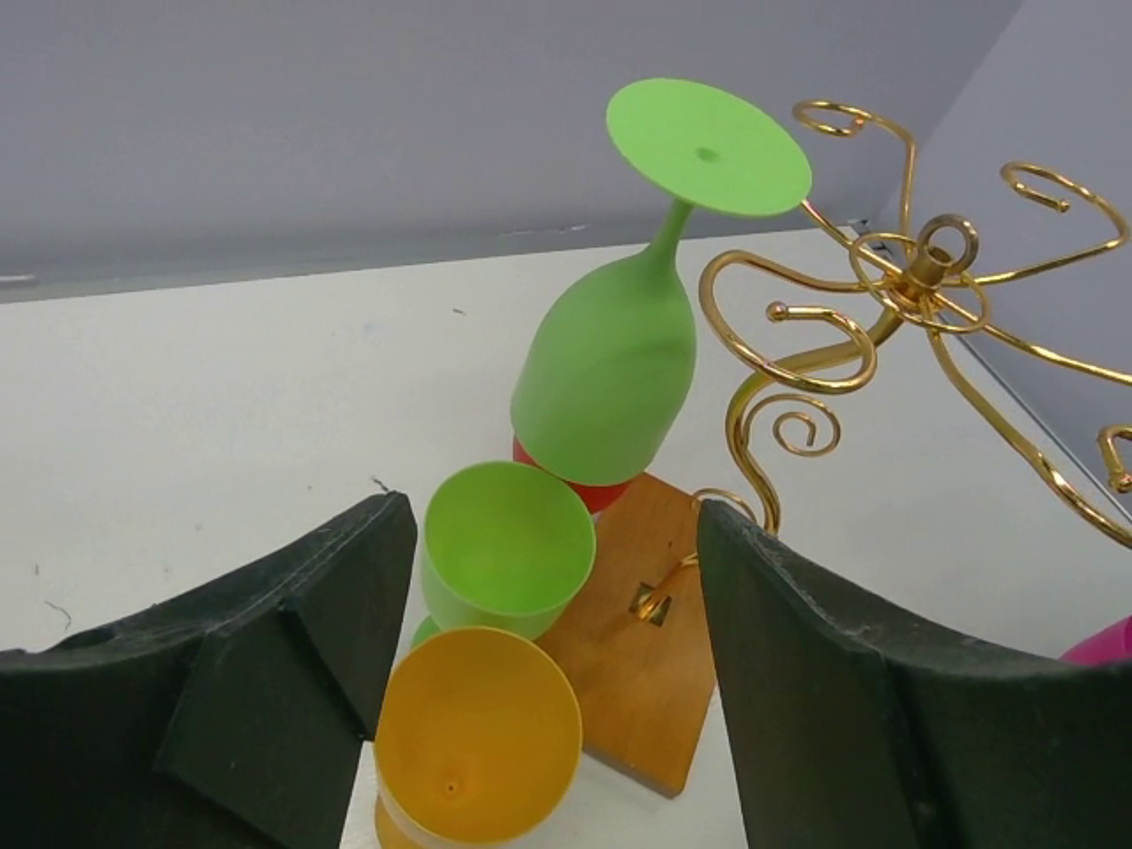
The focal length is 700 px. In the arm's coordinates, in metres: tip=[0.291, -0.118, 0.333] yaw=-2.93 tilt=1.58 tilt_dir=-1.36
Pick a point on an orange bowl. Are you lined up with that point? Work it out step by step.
Orange bowl: at (478, 747)
Spot straight below the gripper: (429, 812)
Offset right in the picture: about 0.013 m
Offset up in the picture: about 0.008 m
Picture right, in the arm's axes = (cos(yaw), sin(yaw)) = (cos(-2.93), sin(-2.93)) = (-0.978, -0.210)
Picture up, in the arm's axes = (-sin(yaw), cos(yaw)) = (0.210, -0.978)
Move = offset right * picture right + offset up * picture up = 0.013 * (-0.978, -0.210) + 0.008 * (0.210, -0.978) = (-0.011, -0.011) m
Target = tip + move = (0.291, -0.118) + (-0.011, -0.011) = (0.280, -0.129) m
Length of the move = sqrt((-0.011)^2 + (-0.011)^2) = 0.016 m
Lined up (within 0.02 m)? 0.016 < 0.02, so yes
